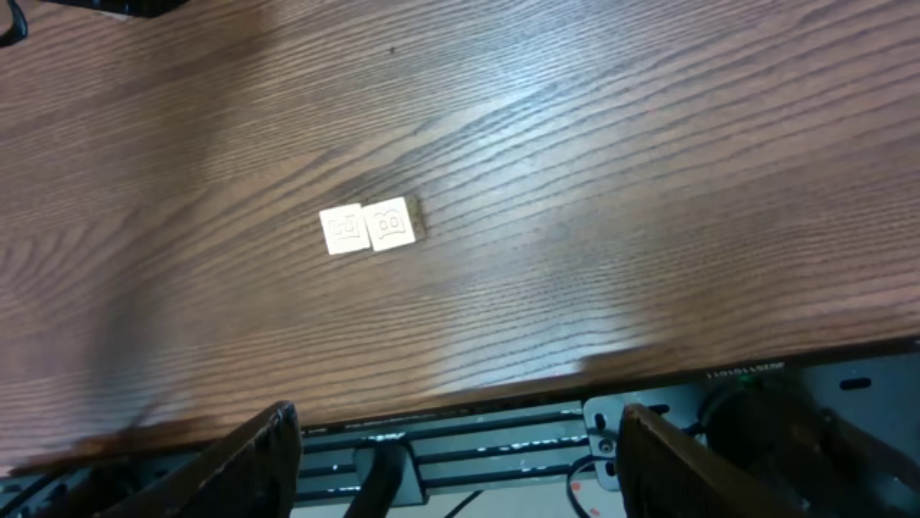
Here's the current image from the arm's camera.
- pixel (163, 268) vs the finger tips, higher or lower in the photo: higher
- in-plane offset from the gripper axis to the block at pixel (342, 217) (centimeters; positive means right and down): -7.6, 3.4
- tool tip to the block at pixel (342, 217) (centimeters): 23.5
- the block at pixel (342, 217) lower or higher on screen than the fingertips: higher
